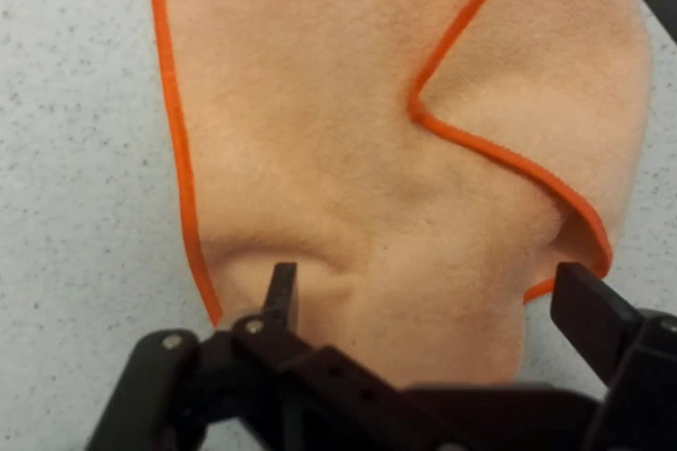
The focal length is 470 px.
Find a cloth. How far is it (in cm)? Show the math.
Position in the image: (406, 120)
Endpoints: (179, 186), (630, 186)
Size in pixels = 630 - 179 = 451 px
Real size ≈ 17.1 cm
Distance = focal length · real size / size in pixels = 470 · 17.1 / 451 = 17.8 cm
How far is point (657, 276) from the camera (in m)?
0.222
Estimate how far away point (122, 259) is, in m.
0.205
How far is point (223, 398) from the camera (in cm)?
11.5
